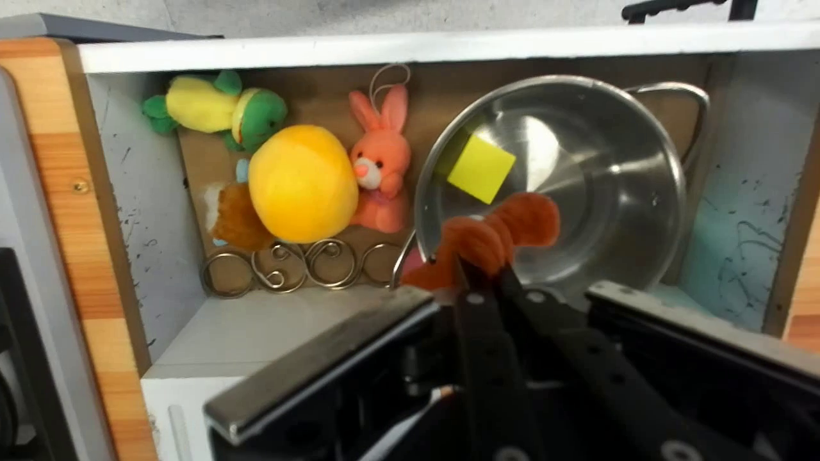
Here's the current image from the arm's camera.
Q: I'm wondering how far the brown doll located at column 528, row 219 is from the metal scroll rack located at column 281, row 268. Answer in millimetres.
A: 204 mm
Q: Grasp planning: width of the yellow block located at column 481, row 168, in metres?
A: 0.027 m
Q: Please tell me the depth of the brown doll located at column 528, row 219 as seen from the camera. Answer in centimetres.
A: 17.3 cm
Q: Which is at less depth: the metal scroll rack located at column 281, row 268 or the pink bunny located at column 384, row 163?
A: the pink bunny
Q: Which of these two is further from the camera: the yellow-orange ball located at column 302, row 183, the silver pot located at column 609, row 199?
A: the silver pot
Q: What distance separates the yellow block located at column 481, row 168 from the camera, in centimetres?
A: 25.4 cm
